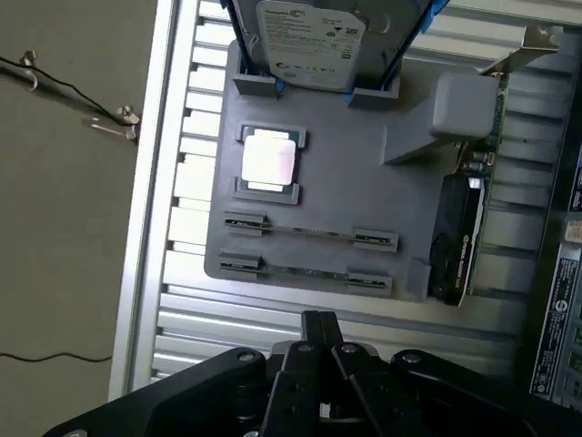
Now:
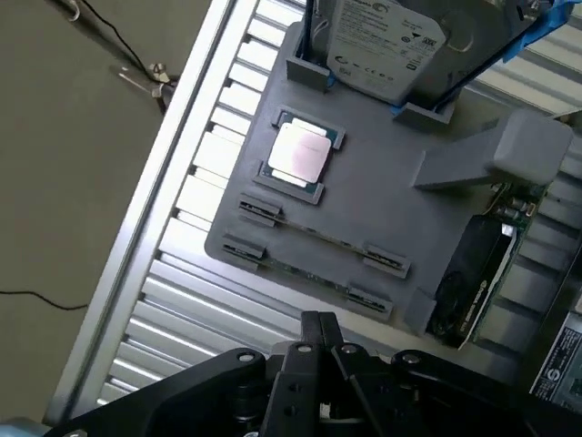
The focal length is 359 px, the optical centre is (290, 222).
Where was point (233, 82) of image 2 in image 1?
[191, 110]
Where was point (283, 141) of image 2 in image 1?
[250, 153]
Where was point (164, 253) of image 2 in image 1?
[169, 285]
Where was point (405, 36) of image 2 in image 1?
[329, 32]
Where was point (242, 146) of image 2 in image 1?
[215, 167]
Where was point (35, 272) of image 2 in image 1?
[61, 333]
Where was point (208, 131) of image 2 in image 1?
[180, 162]
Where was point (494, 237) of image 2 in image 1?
[464, 192]
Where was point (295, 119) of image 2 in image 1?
[256, 130]
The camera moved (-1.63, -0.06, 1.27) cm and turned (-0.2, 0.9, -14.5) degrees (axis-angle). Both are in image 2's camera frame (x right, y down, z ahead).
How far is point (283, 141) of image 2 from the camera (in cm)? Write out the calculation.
Same point in image 1: (250, 153)
Lens distortion: small
Without the rotation = (250, 153) rotated by (0.2, -0.9, 14.5) degrees = (263, 143)
Disparity in x = 263 − 283 = -20 px
Pixels from centre = 263 − 290 = -27 px
Depth = (focal length × move right − pixels from centre × move ahead) ÷ disparity = (359 × (-1.63) − (-27) × 1.27) ÷ (-20) = (-585.17 − (-34.29)) ÷ (-20) = -550.88 ÷ (-20) = 27.5 cm
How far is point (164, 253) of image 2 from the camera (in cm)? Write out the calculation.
Same point in image 1: (169, 285)
Lens distortion: small
Without the rotation = (169, 285) rotated by (0.2, -0.9, 14.5) degrees = (151, 251)
Disparity in x = 151 − 164 = -13 px
Pixels from centre = 151 − 290 = -139 px
Depth = (focal length × move right − pixels from centre × move ahead) ÷ disparity = (359 × (-1.63) − (-139) × 1.27) ÷ (-13) = (-585.17 − (-176.53)) ÷ (-13) = -408.64 ÷ (-13) = 31.4 cm
